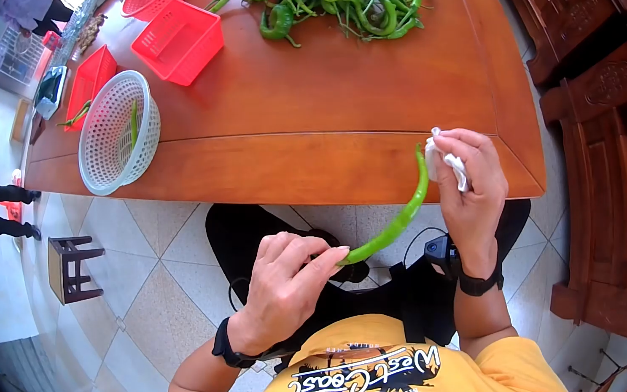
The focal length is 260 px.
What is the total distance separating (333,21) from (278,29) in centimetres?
8.3

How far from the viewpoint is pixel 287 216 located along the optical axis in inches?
33.48

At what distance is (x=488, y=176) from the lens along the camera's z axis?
0.181 metres

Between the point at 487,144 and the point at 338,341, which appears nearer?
the point at 487,144

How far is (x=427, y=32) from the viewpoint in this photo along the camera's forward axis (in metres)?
0.297

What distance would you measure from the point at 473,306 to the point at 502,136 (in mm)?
237

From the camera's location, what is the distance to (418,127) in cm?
28.8

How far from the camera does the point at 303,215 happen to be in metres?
0.868

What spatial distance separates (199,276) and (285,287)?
2.689ft

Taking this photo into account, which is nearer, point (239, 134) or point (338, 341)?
point (239, 134)

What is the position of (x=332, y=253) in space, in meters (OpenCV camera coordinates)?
(0.018, 0.054, 0.239)

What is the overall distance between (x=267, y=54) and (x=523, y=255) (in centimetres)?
111.3

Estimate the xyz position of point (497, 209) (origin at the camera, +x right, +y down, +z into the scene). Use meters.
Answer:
(0.156, 0.014, 0.183)

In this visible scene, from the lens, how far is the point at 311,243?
23.3 cm

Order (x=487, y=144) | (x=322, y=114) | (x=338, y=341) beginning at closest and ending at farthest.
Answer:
(x=487, y=144), (x=322, y=114), (x=338, y=341)

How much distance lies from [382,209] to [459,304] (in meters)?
0.528

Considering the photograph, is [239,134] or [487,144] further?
[239,134]

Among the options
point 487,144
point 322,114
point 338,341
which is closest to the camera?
point 487,144

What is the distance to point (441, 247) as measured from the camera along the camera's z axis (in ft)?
0.910

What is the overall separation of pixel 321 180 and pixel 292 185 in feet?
0.114

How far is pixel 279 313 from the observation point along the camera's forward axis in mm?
211

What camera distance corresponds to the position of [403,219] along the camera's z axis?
0.227m

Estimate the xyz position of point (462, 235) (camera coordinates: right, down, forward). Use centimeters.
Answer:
(13.7, 3.9, 21.0)
